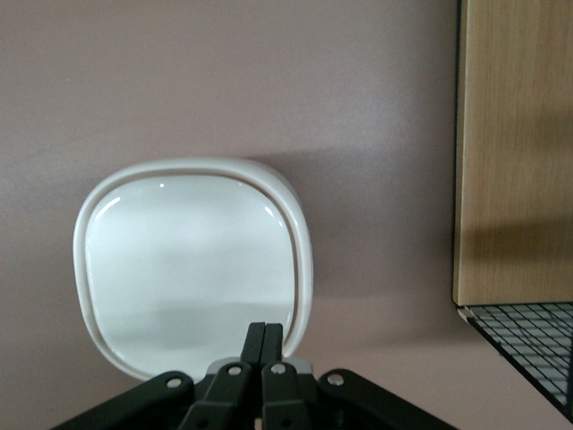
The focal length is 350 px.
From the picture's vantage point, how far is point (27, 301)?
13.45 inches

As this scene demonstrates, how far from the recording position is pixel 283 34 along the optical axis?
0.957ft

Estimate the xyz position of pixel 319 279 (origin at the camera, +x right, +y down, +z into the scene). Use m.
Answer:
(0.027, 0.060, 0.329)

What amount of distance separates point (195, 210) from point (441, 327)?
0.273 m

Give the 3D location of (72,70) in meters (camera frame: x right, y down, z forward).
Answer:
(-0.193, -0.129, 0.302)

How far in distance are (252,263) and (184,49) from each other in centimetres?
21.5

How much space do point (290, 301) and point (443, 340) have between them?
0.223 m

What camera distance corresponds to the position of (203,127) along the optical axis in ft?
1.008

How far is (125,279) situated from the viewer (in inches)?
7.36

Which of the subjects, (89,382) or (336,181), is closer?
(336,181)

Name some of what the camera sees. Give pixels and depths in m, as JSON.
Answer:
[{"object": "paler rimmed lid", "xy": [189, 268], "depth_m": 0.186}]

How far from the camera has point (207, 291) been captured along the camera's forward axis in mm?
188

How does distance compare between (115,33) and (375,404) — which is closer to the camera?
(375,404)

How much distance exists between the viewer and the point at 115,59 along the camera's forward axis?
299mm

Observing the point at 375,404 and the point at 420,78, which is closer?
the point at 375,404

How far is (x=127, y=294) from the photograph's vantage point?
0.188 m

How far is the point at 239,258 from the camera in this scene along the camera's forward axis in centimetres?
18.5

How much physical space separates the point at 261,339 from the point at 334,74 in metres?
0.240
